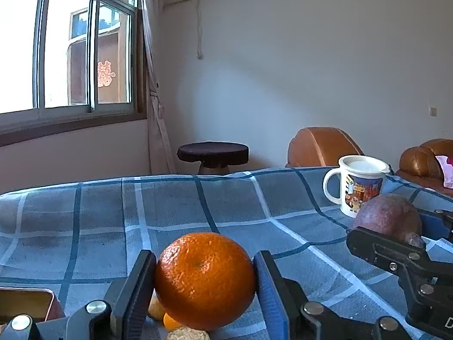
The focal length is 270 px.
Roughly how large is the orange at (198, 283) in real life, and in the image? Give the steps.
True span ≈ 4.2 cm
Opposite edges: (163, 307), (246, 252)
Apparent span = sqrt((246 - 163)^2 + (307 - 252)^2) = 100 px
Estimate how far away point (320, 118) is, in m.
2.27
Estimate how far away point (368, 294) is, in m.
0.22
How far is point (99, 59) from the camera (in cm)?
180.0
